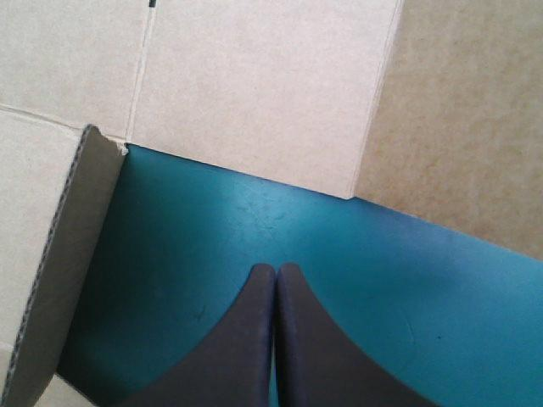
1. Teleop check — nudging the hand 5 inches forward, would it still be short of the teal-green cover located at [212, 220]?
No
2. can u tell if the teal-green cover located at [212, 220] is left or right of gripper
It's left for the teal-green cover located at [212, 220].
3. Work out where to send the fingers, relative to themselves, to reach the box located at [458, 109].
It needs 2.2 inches right, 1.9 inches up and 1.0 inches forward.
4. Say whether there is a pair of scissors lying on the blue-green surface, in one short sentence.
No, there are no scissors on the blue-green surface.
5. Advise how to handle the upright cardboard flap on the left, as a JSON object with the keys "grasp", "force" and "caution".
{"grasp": "pinch the thin free edge between the fingers", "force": "light", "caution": "swing it about its fold and avoid crushing or tearing the cardboard"}
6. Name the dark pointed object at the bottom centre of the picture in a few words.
the gripper's two fingers
